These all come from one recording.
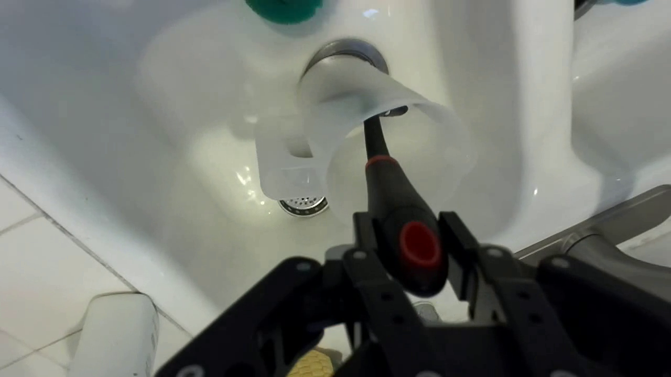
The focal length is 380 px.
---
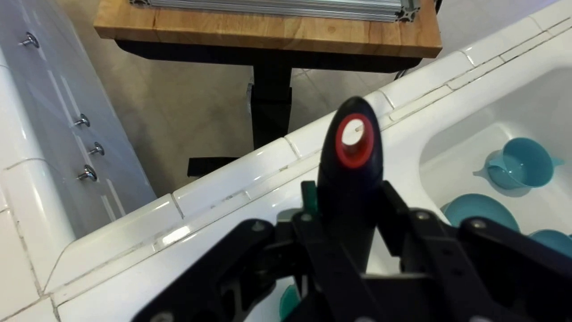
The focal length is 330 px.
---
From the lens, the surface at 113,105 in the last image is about 1484 mm away.
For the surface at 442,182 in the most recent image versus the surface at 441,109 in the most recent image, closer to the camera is the surface at 441,109 in the most recent image.
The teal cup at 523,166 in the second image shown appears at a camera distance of 625 mm.
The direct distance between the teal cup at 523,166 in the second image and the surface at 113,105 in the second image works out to 1532 mm.
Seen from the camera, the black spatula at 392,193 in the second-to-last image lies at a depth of 174 mm.
